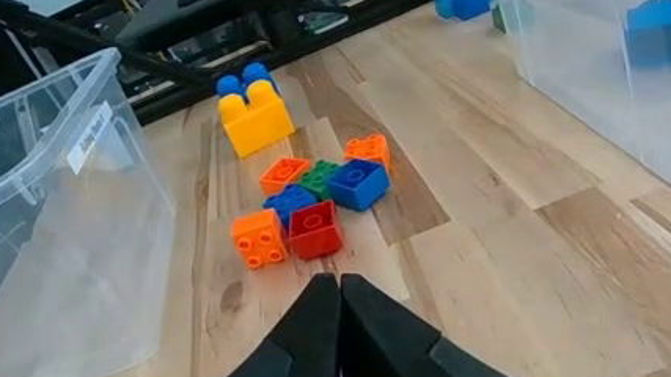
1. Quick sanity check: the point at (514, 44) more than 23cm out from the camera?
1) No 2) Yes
2
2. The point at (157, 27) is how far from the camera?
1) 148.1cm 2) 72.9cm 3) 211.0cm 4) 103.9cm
4
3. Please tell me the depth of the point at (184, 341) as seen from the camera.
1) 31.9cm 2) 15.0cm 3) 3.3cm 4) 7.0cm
1
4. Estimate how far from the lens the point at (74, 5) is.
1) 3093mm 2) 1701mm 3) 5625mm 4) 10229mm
1
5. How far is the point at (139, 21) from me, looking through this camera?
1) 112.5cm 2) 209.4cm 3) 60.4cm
1
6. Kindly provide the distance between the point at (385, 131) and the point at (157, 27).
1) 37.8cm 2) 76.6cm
2
